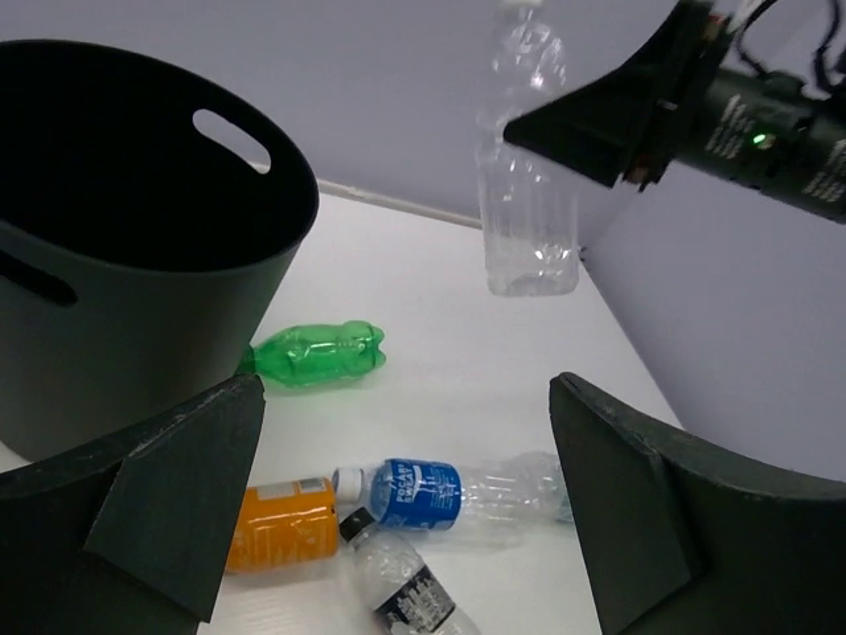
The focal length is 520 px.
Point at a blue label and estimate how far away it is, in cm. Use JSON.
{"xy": [418, 492], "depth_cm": 45.7}
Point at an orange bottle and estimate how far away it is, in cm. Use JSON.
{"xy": [286, 525], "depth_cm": 37.7}
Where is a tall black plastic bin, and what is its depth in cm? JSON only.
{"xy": [148, 245], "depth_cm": 42.2}
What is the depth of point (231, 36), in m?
0.60
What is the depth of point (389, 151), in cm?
79.2
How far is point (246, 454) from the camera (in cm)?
13.8
